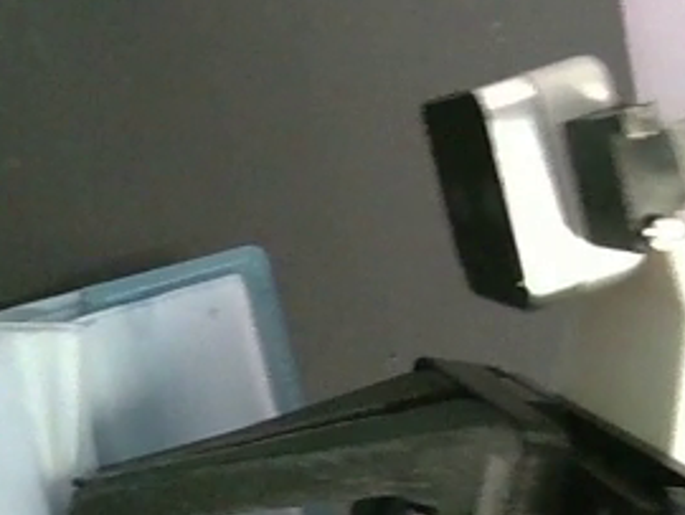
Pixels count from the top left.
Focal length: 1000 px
Prompt: Between the surface at [455, 305] and the surface at [130, 498], what's closest to the camera?
1. the surface at [455, 305] 2. the surface at [130, 498]
Response: 2.

Prompt: which is deeper the surface at [216, 447] or the surface at [422, 44]
1. the surface at [422, 44] 2. the surface at [216, 447]
Response: 1.

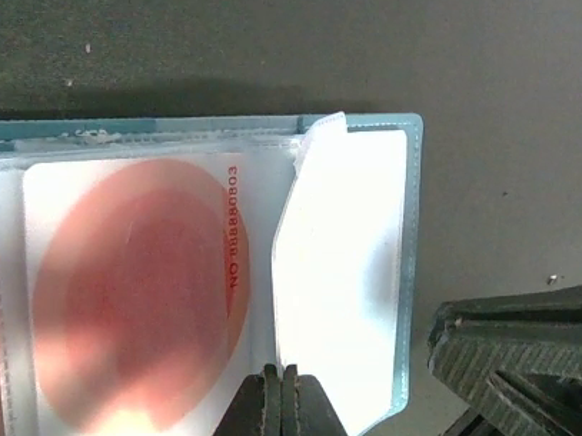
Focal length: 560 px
Prompt: Between the surface at [312, 382] and the surface at [238, 273], what's closest to the camera?
1. the surface at [312, 382] 2. the surface at [238, 273]
Response: 1.

Prompt: which is deeper the surface at [526, 402] or the surface at [126, 159]
1. the surface at [526, 402] 2. the surface at [126, 159]
Response: 1.

